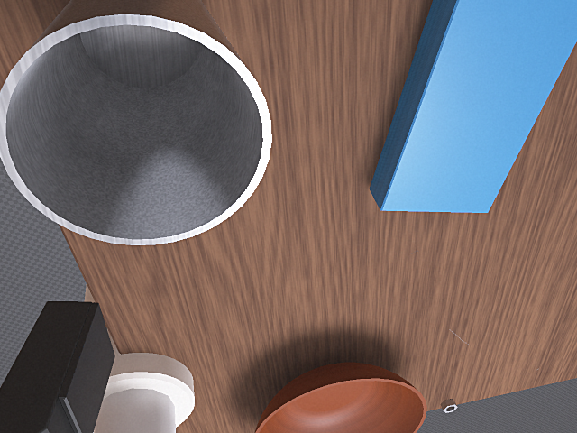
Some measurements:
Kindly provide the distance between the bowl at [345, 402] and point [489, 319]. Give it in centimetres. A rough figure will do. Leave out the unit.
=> 15
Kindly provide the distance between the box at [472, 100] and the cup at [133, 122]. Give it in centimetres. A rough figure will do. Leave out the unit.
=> 17
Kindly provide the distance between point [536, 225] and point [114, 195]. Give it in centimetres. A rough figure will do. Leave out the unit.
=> 31
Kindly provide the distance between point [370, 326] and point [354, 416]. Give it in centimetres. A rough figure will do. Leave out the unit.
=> 12
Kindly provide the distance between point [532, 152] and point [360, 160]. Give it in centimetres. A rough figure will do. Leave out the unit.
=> 11
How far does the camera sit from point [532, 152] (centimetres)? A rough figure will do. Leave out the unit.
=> 35
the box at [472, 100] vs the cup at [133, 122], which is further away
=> box
